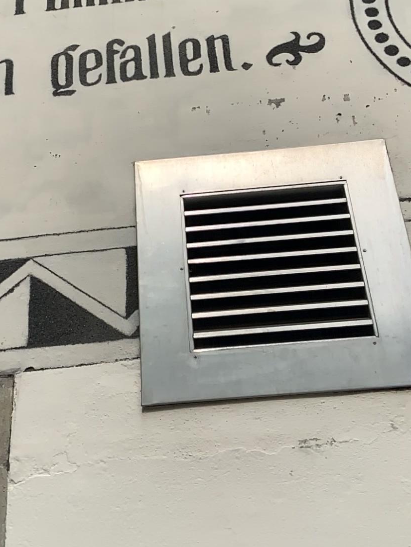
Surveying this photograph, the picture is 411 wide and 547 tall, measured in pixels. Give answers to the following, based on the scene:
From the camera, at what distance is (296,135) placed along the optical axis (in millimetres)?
1792

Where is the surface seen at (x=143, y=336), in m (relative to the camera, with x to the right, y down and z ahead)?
(-0.12, 0.12, 1.57)

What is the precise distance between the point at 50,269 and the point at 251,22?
803 millimetres

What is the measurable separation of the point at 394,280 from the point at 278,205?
0.97 feet

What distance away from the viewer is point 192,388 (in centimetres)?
151

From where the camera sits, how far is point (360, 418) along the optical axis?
149 centimetres

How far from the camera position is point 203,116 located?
71.6 inches

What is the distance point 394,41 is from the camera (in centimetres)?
189

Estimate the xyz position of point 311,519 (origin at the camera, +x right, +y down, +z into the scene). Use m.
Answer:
(0.18, 0.42, 1.42)

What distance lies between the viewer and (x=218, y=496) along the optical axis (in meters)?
1.44

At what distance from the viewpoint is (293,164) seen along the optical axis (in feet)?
5.69

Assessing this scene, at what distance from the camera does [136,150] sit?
1.79m

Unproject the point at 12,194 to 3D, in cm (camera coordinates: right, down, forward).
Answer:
(-43, -17, 175)

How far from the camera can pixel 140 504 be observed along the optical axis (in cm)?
144

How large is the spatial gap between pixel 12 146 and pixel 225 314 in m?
0.63
